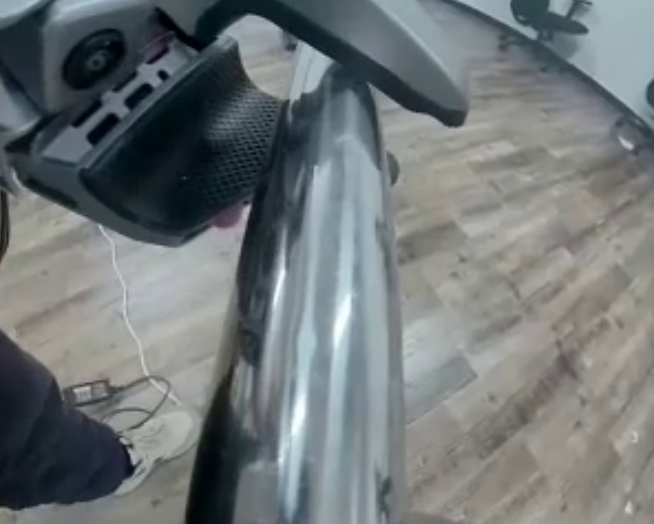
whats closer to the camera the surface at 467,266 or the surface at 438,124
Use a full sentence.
Of the surface at 467,266 and the surface at 438,124, the shallower in depth is the surface at 467,266.
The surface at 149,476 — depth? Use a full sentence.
The distance from the camera to the surface at 149,476 comes out to 578 millimeters.
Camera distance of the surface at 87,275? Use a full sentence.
The distance from the camera to the surface at 87,275 is 894 millimeters.
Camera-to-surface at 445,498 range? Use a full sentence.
The scene depth at the surface at 445,498 is 637 millimeters.
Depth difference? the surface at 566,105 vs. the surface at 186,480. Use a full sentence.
The surface at 566,105 is farther from the camera than the surface at 186,480 by 1560 millimeters.
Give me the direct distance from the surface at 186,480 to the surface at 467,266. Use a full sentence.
The surface at 186,480 and the surface at 467,266 sit about 1020 millimeters from each other.
